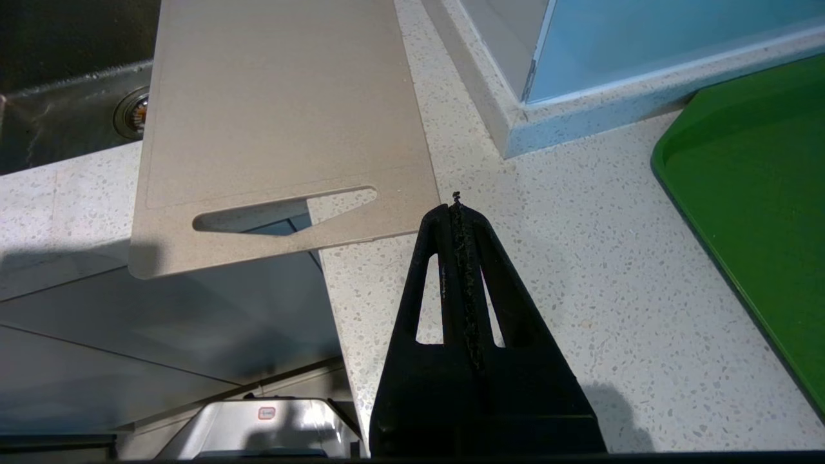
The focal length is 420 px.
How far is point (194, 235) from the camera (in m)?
0.330
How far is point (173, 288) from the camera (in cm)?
42.7
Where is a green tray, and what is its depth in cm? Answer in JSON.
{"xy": [740, 149], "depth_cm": 34.6}
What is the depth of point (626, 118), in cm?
35.0
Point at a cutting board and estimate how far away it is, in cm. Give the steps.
Pixel: (285, 118)
Edges: (144, 141), (414, 95)
Apparent span = √((414 - 144)² + (141 - 95)²) = 274 px
Real span ≈ 24.6 cm
Depth = focal length · real span / apparent span = 420 · 24.6 / 274 = 37.7 cm
